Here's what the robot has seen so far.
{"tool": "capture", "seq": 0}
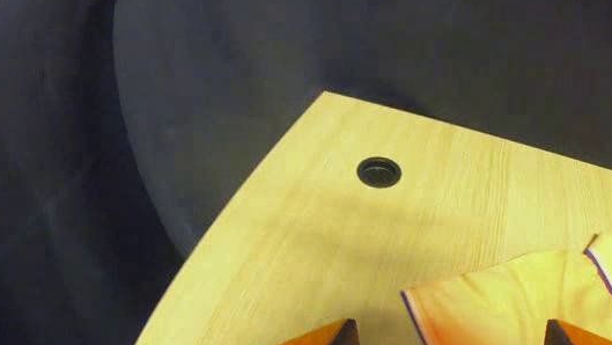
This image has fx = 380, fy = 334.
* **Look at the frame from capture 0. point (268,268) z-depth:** 0.373m
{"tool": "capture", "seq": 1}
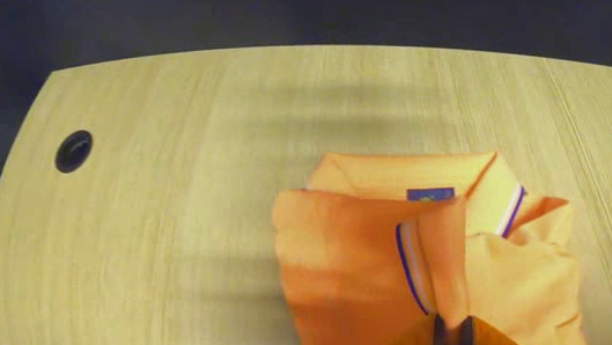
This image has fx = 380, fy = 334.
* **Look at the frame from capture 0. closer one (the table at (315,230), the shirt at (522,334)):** The shirt
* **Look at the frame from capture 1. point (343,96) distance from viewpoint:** 0.359m
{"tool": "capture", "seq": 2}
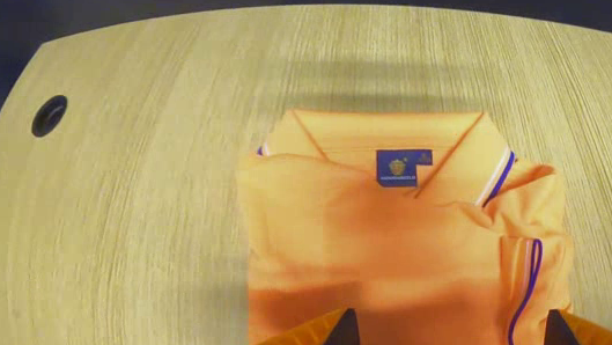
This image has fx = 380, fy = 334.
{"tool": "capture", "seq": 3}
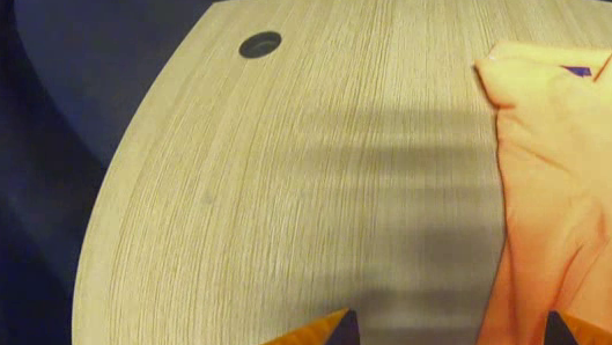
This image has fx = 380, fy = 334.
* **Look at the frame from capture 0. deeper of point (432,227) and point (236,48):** Point (236,48)
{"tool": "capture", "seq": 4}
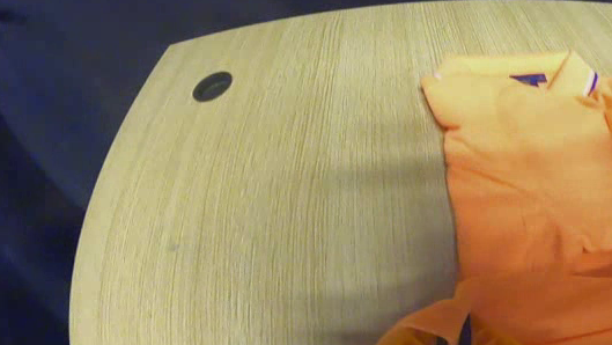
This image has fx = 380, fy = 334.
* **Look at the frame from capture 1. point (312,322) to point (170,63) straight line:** 0.374m
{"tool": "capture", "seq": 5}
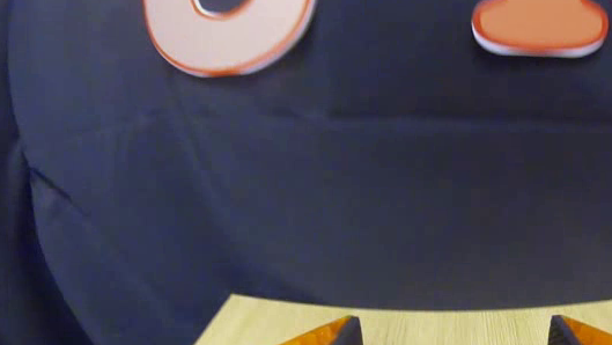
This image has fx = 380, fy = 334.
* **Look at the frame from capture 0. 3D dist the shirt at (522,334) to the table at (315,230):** 0.247m
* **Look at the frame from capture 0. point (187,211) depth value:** 0.721m
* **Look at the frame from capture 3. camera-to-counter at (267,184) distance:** 0.340m
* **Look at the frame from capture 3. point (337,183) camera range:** 0.317m
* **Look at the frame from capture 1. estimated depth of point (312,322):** 0.236m
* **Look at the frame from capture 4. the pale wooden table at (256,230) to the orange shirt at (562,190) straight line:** 0.264m
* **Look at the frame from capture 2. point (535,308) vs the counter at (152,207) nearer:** Point (535,308)
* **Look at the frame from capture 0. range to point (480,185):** 0.431m
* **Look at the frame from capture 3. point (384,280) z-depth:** 0.260m
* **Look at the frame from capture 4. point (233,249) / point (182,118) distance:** 0.231m
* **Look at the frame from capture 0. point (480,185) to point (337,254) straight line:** 0.211m
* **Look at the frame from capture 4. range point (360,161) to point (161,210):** 0.227m
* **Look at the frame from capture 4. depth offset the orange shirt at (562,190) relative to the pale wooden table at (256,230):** -0.093m
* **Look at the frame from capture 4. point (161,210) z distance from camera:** 0.387m
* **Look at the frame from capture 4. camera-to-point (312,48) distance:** 0.472m
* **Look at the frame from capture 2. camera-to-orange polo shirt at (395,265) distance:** 0.213m
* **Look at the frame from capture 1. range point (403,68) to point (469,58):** 0.079m
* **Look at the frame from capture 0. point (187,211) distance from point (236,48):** 0.371m
